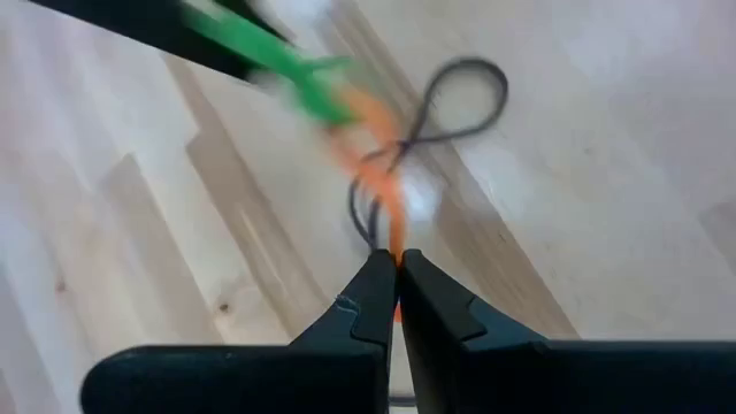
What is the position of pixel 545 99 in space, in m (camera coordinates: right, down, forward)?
(0.054, -0.033, 0.114)

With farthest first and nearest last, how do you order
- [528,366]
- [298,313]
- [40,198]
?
1. [40,198]
2. [298,313]
3. [528,366]

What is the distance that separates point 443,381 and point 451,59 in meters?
0.099

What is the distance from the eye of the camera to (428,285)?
81mm

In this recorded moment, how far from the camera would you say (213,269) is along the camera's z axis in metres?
0.166

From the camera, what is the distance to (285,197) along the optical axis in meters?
0.150

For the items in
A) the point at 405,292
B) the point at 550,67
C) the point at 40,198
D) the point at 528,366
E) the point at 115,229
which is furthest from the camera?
the point at 40,198

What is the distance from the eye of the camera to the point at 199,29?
77 mm

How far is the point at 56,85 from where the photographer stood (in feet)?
0.653

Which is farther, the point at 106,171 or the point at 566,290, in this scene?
the point at 106,171

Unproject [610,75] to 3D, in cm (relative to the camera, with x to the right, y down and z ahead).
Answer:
(7.0, -3.8, 10.8)

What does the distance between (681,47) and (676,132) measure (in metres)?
0.023

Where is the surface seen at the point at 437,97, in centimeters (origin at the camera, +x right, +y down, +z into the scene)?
(2.4, -3.7, 12.6)

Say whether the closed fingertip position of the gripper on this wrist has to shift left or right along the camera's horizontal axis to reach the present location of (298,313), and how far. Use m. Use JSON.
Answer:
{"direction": "left", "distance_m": 0.038}

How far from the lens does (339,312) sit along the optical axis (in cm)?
6.9

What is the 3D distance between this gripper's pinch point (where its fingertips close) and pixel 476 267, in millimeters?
30

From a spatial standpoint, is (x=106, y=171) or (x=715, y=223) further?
(x=106, y=171)

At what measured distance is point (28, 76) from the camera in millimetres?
207

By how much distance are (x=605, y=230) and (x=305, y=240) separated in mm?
102

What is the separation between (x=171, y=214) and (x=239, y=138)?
5.2cm

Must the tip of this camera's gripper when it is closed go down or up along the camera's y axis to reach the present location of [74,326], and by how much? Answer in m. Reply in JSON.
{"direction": "down", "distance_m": 0.048}

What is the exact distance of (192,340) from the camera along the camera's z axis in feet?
0.569

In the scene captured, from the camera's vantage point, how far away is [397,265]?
96 millimetres

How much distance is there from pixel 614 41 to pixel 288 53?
3.63 inches

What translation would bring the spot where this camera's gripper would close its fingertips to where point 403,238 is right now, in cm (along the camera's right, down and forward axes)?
(0.2, -0.7, 2.4)

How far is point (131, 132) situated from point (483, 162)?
16.4 cm
